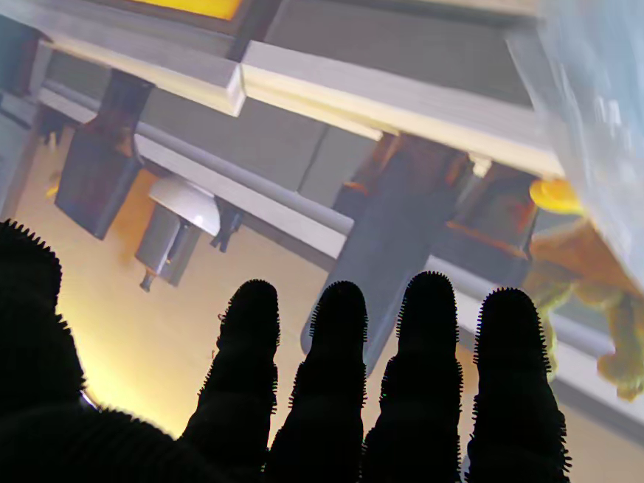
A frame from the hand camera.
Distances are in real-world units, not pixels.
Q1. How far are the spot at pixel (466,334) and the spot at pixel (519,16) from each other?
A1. 29.4cm

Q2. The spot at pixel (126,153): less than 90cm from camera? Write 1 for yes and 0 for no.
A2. 1

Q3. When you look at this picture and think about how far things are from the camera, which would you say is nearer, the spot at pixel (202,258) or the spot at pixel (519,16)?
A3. the spot at pixel (519,16)

